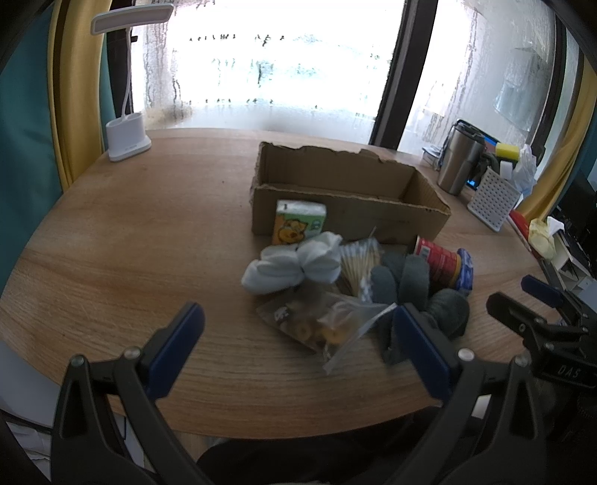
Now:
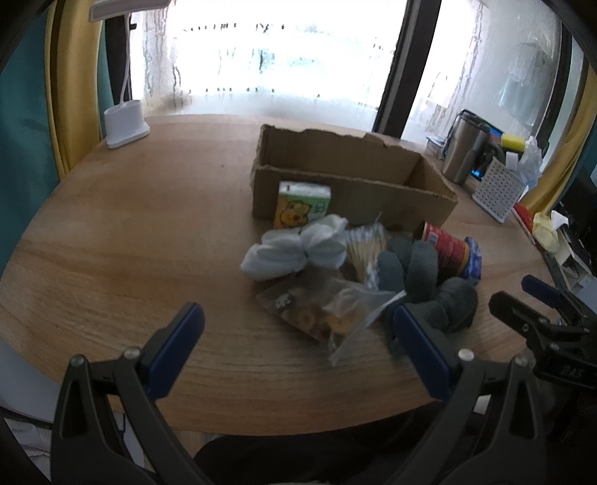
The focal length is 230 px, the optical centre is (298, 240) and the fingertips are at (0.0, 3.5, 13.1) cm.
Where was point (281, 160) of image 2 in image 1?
[279, 177]
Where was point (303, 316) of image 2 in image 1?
[300, 328]
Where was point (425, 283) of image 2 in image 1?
[417, 296]
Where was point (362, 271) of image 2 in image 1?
[356, 285]
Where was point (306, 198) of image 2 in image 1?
[302, 216]
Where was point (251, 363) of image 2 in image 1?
[252, 372]
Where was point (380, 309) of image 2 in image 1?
[372, 321]
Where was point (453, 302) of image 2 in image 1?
[444, 313]
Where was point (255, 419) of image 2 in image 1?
[255, 423]
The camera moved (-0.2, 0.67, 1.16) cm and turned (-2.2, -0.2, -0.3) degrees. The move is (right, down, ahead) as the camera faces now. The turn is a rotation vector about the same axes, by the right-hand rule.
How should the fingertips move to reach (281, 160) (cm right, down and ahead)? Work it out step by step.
Same point in image 1: (279, 177)
Lens distortion: small
Corrected for the turn = (279, 177) rotated by (2.2, 0.2, 0.3) degrees = (280, 167)
Shift in y = 167 − 160 = 7 px, too small to triangulate
Estimated depth ≈ 31.1 cm
Right of the camera ≈ -2.3 cm
Down from the camera ≈ -11.3 cm
Offset = (right, down, depth) − fingertips = (-2.3, -11.3, 31.1) − (0.0, 3.5, 13.1) = (-2.3, -14.8, 18.0) cm
If I closed now, would that point be between the fingertips? no
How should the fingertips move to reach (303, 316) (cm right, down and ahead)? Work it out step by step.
Same point in image 1: (300, 328)
Lens distortion: small
Corrected for the turn = (300, 328) rotated by (2.2, 0.2, 0.3) degrees = (300, 318)
Shift in x = 300 − 303 = -3 px, too small to triangulate
Estimated depth ≈ 17.3 cm
Right of the camera ≈ 0.4 cm
Down from the camera ≈ 6.0 cm
Offset = (right, down, depth) − fingertips = (0.4, 6.0, 17.3) − (0.0, 3.5, 13.1) = (0.4, 2.5, 4.2) cm
If I closed now, would that point be between the fingertips? no
